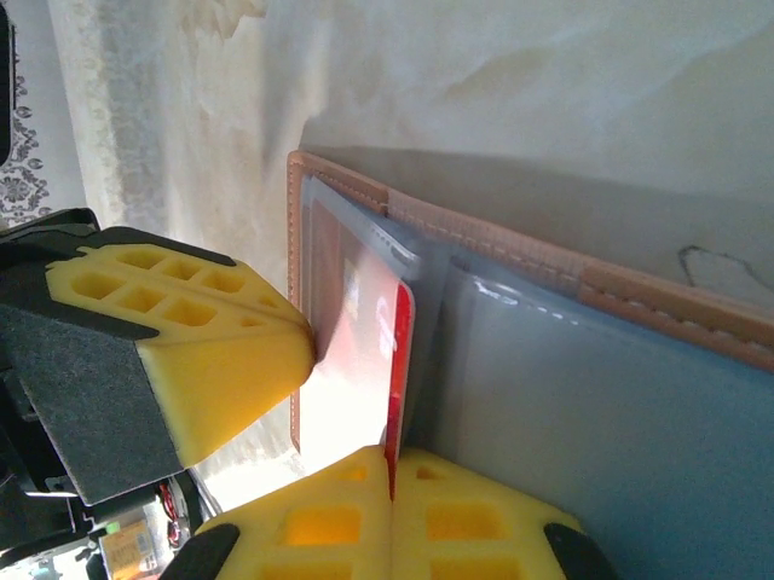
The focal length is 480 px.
**Question:** How much further along its pointing direction must the tool tip go to reach the level of the red credit card? Give it in cm. Round it.
**Answer:** 3 cm

**Question:** Which way should you move, and how far in each direction, so you point directly at the red credit card? Give it in cm. Round it.
**Answer:** left 1 cm, up 2 cm

